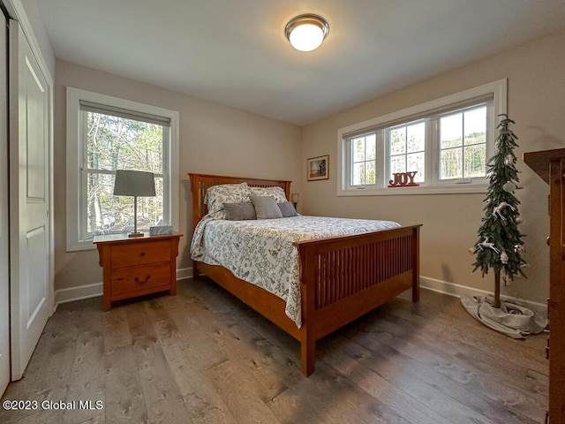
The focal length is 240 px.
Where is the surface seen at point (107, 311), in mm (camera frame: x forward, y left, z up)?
(2211, 1589, -901)

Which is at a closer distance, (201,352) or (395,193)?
(201,352)

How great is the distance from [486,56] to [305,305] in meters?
2.90

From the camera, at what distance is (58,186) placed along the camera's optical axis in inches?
94.8

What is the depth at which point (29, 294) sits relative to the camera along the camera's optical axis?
1580 mm

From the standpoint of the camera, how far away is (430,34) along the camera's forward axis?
2025 mm

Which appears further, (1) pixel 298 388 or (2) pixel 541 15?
(2) pixel 541 15

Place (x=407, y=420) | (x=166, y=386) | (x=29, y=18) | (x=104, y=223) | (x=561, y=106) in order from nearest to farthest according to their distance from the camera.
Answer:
(x=407, y=420)
(x=166, y=386)
(x=29, y=18)
(x=561, y=106)
(x=104, y=223)

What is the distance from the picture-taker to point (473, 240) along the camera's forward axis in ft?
8.16

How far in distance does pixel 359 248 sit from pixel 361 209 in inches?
69.0

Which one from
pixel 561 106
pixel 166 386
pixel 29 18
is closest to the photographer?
pixel 166 386

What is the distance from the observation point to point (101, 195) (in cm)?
269

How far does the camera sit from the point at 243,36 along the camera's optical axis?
6.79 feet

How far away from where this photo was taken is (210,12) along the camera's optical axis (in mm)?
1824

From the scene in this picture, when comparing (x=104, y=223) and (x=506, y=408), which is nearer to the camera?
(x=506, y=408)

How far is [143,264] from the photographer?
7.92 feet

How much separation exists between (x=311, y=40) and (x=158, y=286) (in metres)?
2.67

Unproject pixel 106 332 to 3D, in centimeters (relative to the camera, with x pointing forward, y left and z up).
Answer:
(186, 134, -92)

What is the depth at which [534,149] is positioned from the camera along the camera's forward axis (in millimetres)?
2170

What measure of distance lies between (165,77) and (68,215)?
1791 mm

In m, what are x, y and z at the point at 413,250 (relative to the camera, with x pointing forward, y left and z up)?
(2.43, -1.31, -0.38)

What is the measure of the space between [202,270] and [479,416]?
2613 millimetres

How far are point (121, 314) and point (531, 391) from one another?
287 cm
